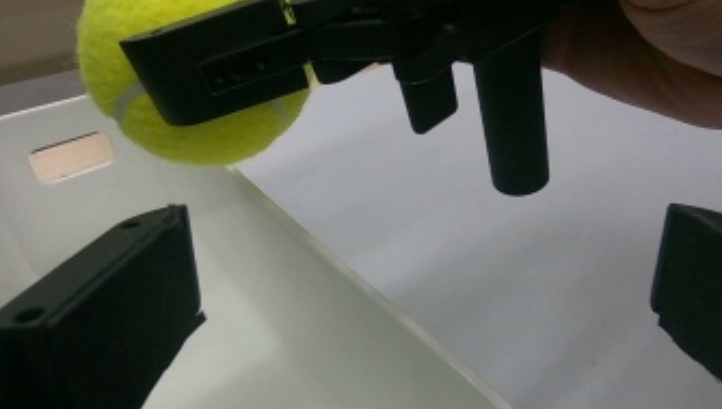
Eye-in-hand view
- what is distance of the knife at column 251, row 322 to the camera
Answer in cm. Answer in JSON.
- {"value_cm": null}
- Can you tell how far the ball at column 137, row 20 is from the camera in cm? Answer in JSON.
- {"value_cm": 10.3}
- What's the depth to the surface at column 256, row 338 in cm? Answer in JSON.
- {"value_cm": 24.8}
